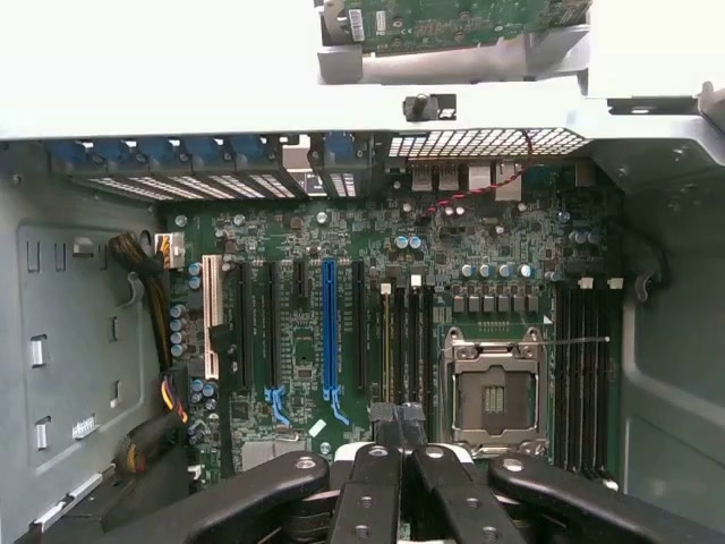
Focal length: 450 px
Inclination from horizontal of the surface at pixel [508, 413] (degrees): 2
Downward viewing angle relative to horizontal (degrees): 89
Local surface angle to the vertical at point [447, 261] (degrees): 87
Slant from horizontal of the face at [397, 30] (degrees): 88
